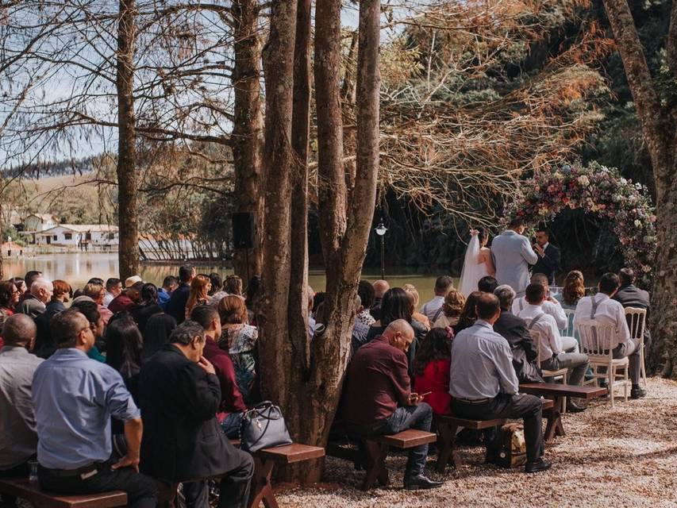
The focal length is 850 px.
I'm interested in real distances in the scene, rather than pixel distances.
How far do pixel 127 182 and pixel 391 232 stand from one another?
36.0 meters

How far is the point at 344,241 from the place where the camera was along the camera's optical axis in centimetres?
623

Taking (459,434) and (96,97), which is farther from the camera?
(96,97)

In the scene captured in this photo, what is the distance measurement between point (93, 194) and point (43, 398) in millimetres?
12105

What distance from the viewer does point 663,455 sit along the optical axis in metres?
7.11

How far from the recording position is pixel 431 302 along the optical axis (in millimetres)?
8889

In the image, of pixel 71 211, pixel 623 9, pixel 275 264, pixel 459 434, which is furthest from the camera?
pixel 71 211

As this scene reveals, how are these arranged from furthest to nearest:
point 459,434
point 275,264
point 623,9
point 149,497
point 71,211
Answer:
1. point 71,211
2. point 623,9
3. point 459,434
4. point 275,264
5. point 149,497

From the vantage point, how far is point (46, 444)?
173 inches

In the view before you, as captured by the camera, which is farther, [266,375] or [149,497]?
[266,375]

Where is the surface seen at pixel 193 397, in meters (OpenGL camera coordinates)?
(-0.78, -0.77, -4.59)

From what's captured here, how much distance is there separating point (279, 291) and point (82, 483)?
2.15 metres

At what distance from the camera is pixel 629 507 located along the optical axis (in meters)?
5.68

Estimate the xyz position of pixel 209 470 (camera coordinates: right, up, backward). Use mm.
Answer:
(-718, -1201, -4753)

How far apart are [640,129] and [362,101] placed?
26627 mm

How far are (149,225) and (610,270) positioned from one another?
1746 cm

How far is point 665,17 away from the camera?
33.3 metres

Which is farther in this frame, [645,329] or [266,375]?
[645,329]

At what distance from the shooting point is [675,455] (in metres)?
7.11

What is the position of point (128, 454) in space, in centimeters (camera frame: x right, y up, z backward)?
(-110, -105, -447)

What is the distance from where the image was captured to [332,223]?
641 centimetres

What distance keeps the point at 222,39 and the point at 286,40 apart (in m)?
4.83

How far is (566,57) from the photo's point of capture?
40.5 feet
